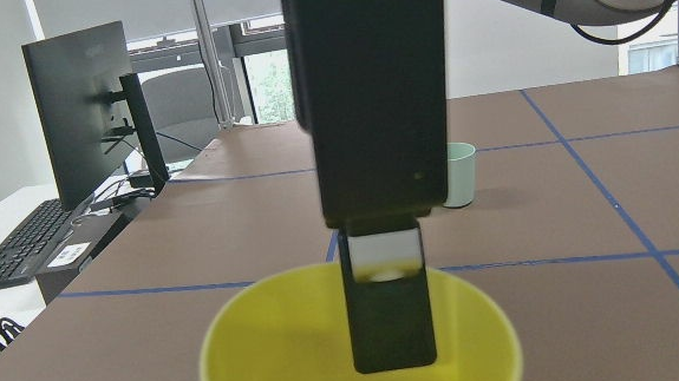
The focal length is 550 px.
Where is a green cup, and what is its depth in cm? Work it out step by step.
Location: (462, 155)
Edge pixels: (459, 207), (461, 143)
Size in pixels = √((461 − 459)² + (207 − 143)²) = 64 px
Actual size ≈ 10.1 cm
Depth = focal length × actual size ÷ size in pixels = 550 × 10.1 ÷ 64 = 86.8 cm
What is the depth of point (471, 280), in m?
0.66
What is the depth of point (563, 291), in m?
0.61
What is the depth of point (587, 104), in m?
1.20
